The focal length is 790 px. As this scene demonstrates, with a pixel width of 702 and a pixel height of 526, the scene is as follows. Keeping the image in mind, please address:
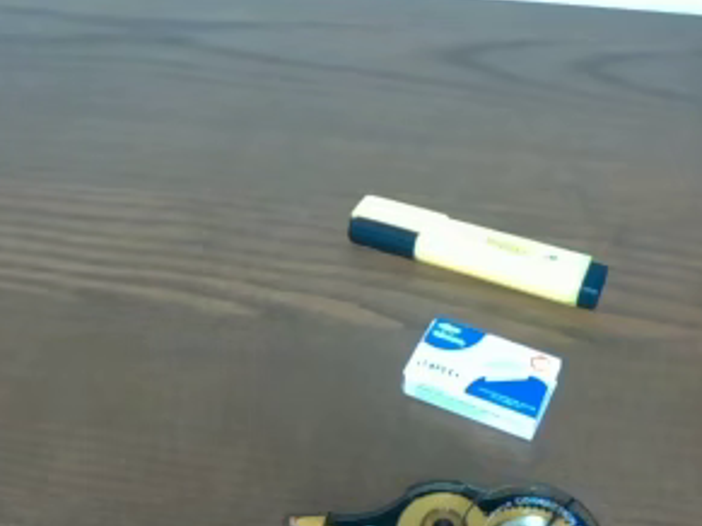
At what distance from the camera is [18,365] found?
31.5 cm

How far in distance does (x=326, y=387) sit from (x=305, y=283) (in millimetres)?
61

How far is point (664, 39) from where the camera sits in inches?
20.84

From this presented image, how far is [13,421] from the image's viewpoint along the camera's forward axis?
29.5 centimetres

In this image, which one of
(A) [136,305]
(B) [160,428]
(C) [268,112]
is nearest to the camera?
(B) [160,428]

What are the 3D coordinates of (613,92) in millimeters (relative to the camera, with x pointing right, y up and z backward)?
(162, 104, -474)

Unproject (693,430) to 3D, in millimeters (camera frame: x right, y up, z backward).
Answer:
(128, -62, -276)

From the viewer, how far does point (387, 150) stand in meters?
0.428

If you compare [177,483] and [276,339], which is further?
[276,339]

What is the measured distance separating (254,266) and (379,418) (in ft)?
0.338

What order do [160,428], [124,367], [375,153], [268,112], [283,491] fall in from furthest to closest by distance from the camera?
[268,112] > [375,153] > [124,367] > [160,428] > [283,491]

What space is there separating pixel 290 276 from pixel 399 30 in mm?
262

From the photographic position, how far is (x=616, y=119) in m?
0.451

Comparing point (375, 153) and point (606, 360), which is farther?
point (375, 153)

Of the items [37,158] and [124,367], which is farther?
[37,158]

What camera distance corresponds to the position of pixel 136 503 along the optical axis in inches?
10.43

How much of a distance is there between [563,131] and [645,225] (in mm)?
90

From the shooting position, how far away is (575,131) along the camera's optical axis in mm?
440

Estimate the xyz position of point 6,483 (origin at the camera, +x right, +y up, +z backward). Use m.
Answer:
(-0.116, -0.075, -0.274)

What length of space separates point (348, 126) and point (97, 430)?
228 millimetres

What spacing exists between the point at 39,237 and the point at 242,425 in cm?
15.2

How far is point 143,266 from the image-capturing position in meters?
0.359

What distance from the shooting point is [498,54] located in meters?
0.515
